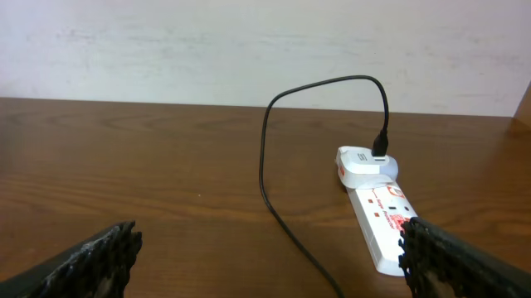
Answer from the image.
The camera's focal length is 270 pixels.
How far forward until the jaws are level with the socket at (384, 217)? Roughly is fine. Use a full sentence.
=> To be level with the socket at (384, 217), the gripper must still advance 168 mm.
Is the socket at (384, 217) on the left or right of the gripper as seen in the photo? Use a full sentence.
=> Horizontally, the socket at (384, 217) is offset from the gripper to the right.
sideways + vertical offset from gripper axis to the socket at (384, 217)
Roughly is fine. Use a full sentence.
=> In the end effector's frame, pointing the fingers straight at the socket at (384, 217) calls for a shift of 134 mm to the right and 123 mm down.
